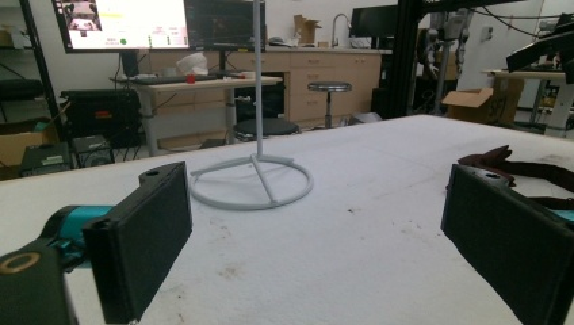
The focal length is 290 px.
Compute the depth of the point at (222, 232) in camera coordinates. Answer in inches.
9.4 inches
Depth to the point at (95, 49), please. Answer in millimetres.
1389 millimetres
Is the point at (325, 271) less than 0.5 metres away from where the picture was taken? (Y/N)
Y
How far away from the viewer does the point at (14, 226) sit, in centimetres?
24.5 centimetres
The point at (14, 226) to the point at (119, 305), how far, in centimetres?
26.8 centimetres
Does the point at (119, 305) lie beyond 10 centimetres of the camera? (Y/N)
N
